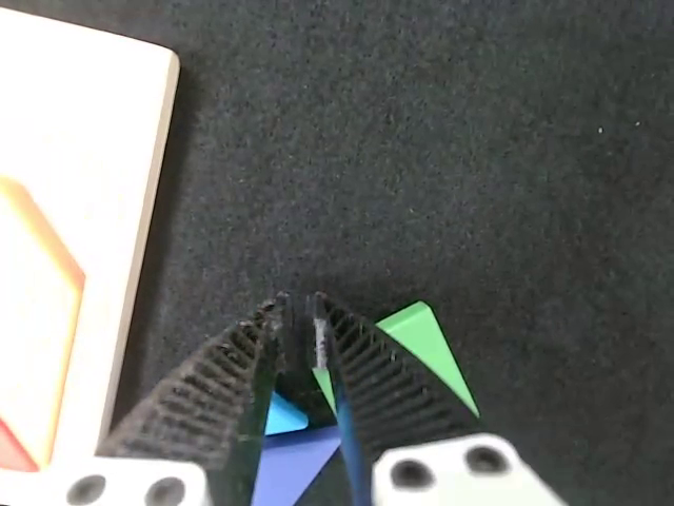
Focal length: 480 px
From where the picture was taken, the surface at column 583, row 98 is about 13.1 centimeters away.
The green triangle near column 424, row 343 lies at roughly 12.5 centimeters from the camera.
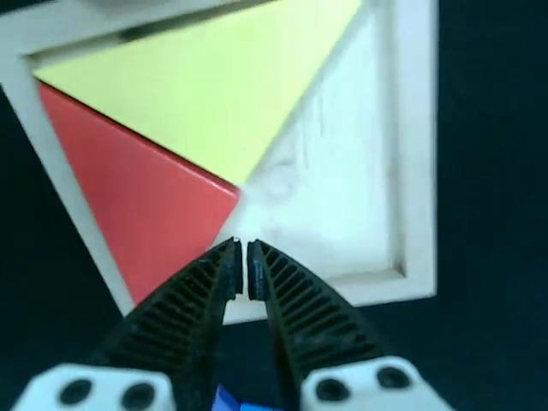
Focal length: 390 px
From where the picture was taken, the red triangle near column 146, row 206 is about 13.5 centimeters away.
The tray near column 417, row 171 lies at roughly 13.0 centimeters from the camera.
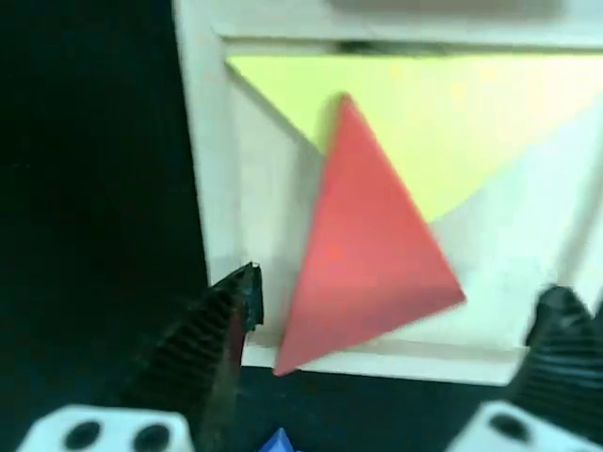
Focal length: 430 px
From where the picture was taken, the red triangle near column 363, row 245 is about 12.9 centimeters away.
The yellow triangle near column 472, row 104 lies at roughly 11.1 centimeters from the camera.
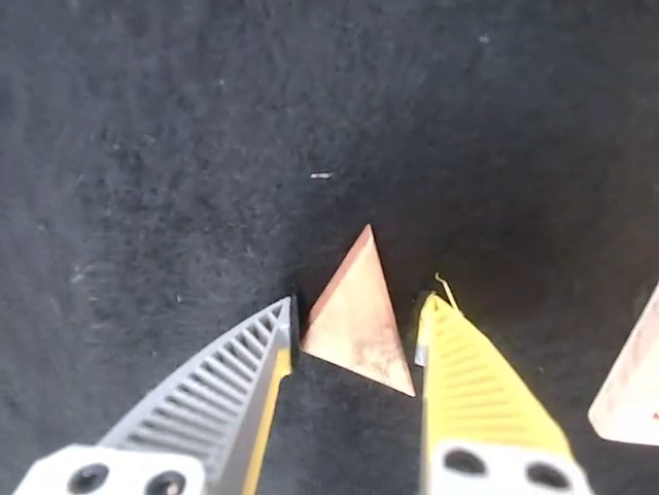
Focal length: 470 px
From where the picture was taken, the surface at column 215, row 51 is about 8.8 centimeters away.
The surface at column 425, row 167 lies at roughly 9.9 centimeters from the camera.
